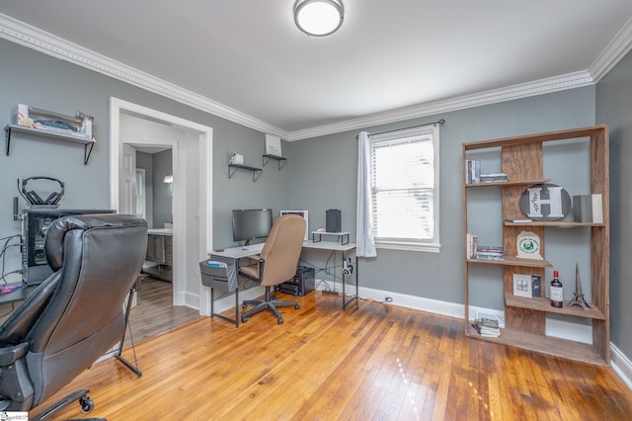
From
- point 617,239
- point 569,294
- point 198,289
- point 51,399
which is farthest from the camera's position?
point 198,289

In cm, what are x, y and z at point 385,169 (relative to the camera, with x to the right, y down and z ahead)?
(91, -53, 332)

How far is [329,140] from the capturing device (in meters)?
3.78

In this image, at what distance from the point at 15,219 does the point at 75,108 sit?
90cm

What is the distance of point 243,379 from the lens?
1811mm

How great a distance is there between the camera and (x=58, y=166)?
73.7 inches

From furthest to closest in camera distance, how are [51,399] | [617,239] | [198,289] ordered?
[198,289] → [617,239] → [51,399]

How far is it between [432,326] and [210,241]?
2599 millimetres

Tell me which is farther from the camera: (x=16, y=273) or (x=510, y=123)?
(x=510, y=123)

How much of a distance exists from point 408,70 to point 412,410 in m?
2.56

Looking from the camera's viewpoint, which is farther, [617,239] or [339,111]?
[339,111]

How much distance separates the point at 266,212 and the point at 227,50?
2026 millimetres

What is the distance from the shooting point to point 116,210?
211cm

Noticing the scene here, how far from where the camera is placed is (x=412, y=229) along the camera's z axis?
314 centimetres

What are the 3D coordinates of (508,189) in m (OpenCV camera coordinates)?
(1.91, -0.21, 2.54)

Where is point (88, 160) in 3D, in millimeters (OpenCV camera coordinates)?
(-1798, -394, 2012)

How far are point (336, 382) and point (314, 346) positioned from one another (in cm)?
50

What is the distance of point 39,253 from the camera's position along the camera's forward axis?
1567 millimetres

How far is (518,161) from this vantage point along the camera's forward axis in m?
2.50

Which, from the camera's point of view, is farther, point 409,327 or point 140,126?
point 140,126

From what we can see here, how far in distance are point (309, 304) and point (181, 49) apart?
291cm

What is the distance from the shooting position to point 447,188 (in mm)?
2908

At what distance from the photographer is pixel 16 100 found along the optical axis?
170 centimetres
